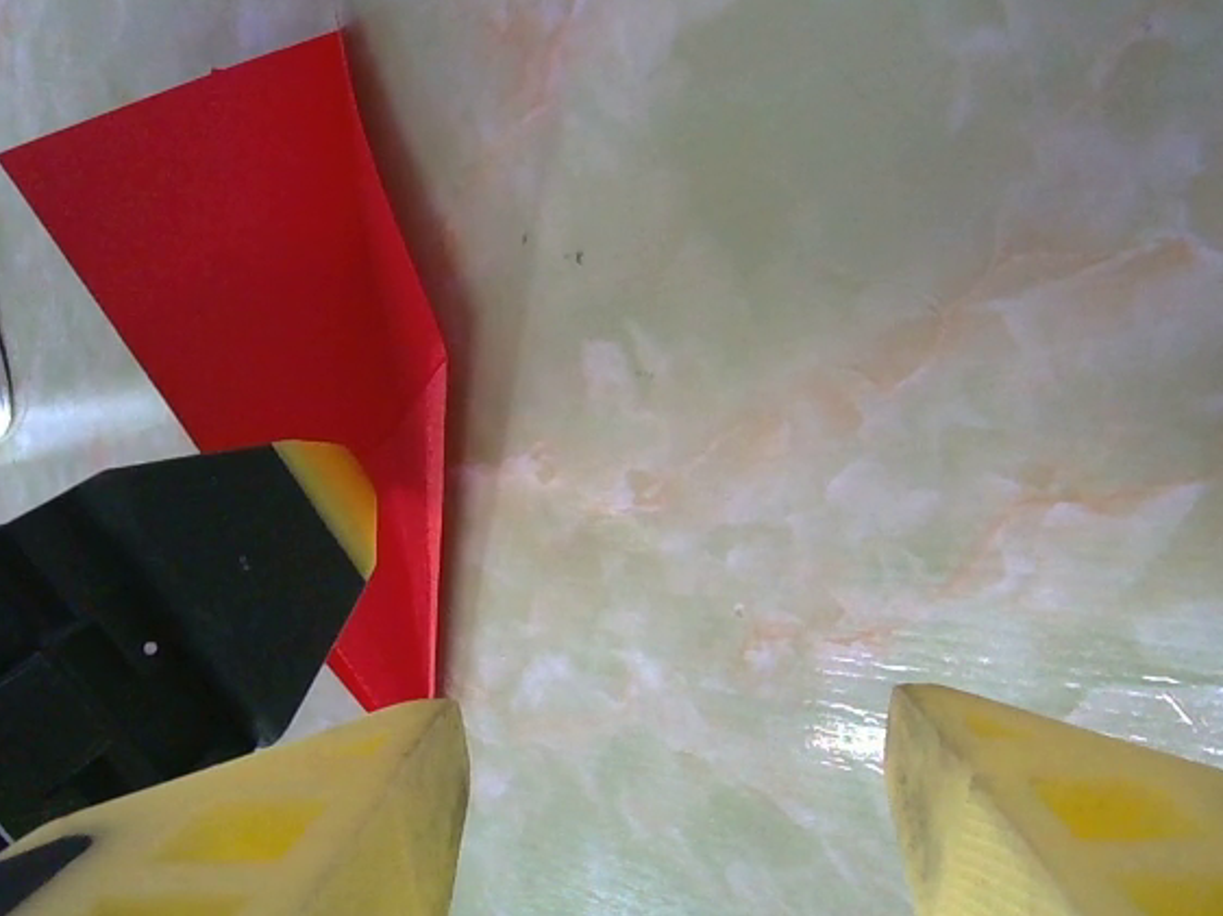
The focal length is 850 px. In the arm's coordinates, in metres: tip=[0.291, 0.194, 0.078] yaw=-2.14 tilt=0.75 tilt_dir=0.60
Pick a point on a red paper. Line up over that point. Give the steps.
Red paper: pixel (220, 212)
Where the gripper would land: (926, 563)
Offset right in the image ≈ -0.163 m
Offset up in the image ≈ 0.065 m
Image right, in the arm's axes = (cos(yaw), sin(yaw)) = (cos(-2.14), sin(-2.14)) = (-0.539, -0.842)
Image up, in the arm's axes = (-sin(yaw), cos(yaw)) = (0.842, -0.539)
Move = offset right · image right + offset up · image up = -0.163 · (-0.539, -0.842) + 0.065 · (0.842, -0.539) = (0.143, 0.102) m
Goal = tip + move = (0.291, 0.194) + (0.143, 0.102) = (0.434, 0.296) m
Distance to move = √(0.143² + 0.102²) = 0.176 m
Lined up before moving (within 0.02 m)? 0.176 ≥ 0.02, so no
